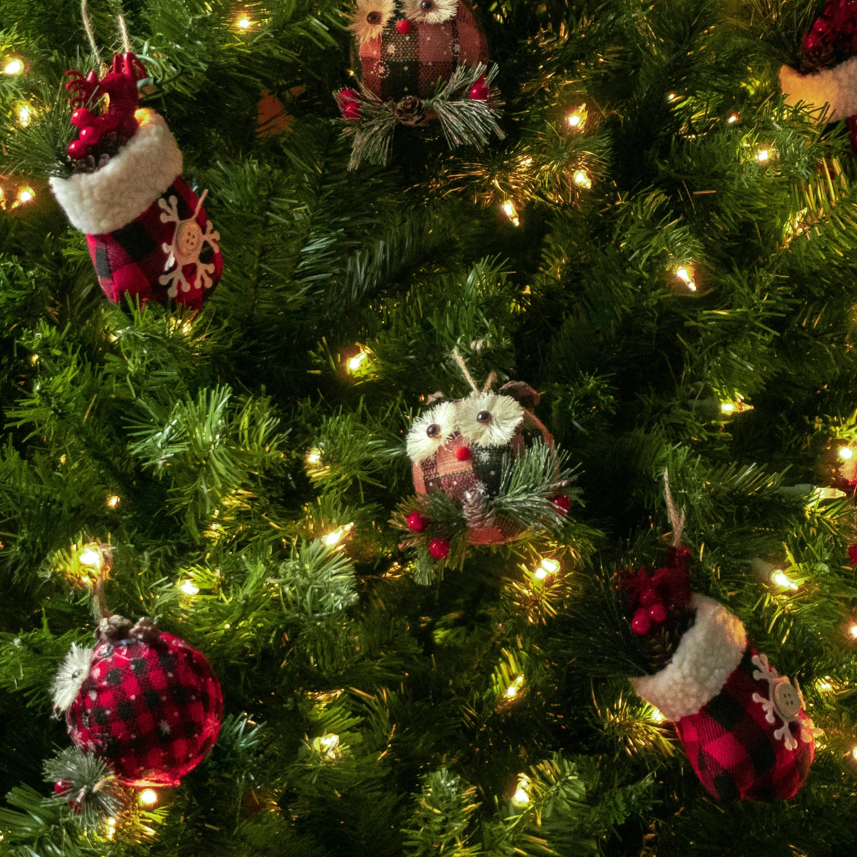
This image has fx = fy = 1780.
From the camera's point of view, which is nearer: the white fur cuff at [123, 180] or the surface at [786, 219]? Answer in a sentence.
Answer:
Of the surface at [786, 219] and the white fur cuff at [123, 180], the one nearer the lens is the white fur cuff at [123, 180].
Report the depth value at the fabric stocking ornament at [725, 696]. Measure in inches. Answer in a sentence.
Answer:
The z-distance from the camera to the fabric stocking ornament at [725, 696] is 40.0 in.
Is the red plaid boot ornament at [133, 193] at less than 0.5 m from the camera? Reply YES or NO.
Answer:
NO.
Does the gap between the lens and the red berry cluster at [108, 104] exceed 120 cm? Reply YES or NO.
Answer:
NO.
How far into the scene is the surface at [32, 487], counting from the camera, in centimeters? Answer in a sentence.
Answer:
In camera coordinates, the surface at [32, 487] has a depth of 97.9 cm.
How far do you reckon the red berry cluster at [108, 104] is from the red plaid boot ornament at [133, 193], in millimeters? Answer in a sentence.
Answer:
The distance separating the red berry cluster at [108, 104] and the red plaid boot ornament at [133, 193] is roughly 51 mm.
